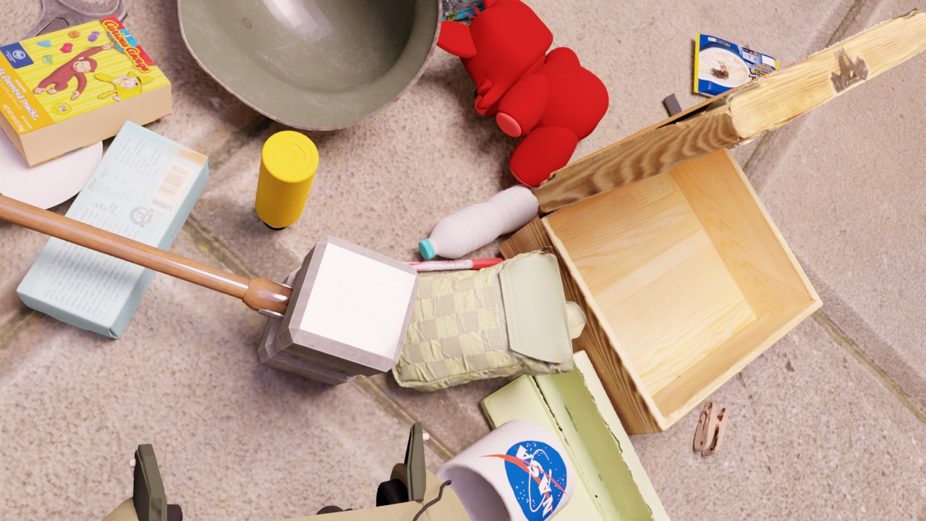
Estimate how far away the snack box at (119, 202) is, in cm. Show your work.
Edges: (168, 139), (64, 322)
True span ≈ 18.0 cm
Apparent span = sqrt((168 - 64)^2 + (322 - 139)^2) = 210 px
Focal length ≈ 660 px
Depth = focal length * true span / apparent span = 660 * 18.0 / 210 = 56.6 cm
